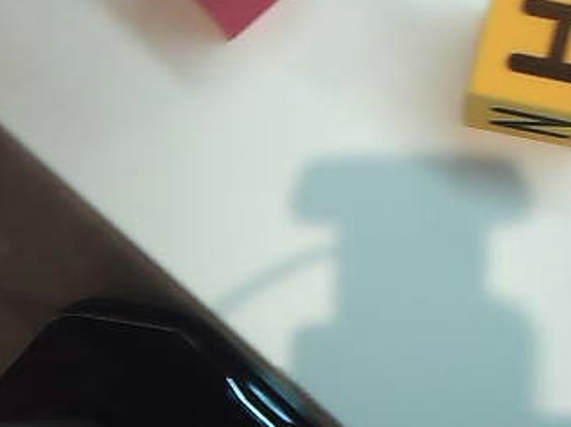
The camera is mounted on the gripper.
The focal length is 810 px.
> The yellow block @ column 555, row 51 is how far from the surface at column 539, row 226? Round it. Spell it out.
Seven centimetres.
> Now find how far the surface at column 500, row 69 is from the surface at column 315, row 334. Round it. Spell it out.
Twelve centimetres.
> The yellow block @ column 555, row 51 is how far from the camera? Round it. Spell it out.
Twenty-six centimetres.
> which is nearer, the surface at column 500, row 69 or the surface at column 388, row 347
The surface at column 500, row 69.
> What is the depth value of the surface at column 446, row 40? Round it. Spell it out.
Thirty-two centimetres.
> Please compute the straight-line distance between the surface at column 196, row 131 and the surface at column 388, row 347. Round it. Spell it out.
Twelve centimetres.
> What's the distance from my viewpoint to the surface at column 315, row 334? Round it. Spell it out.
Thirty-two centimetres.
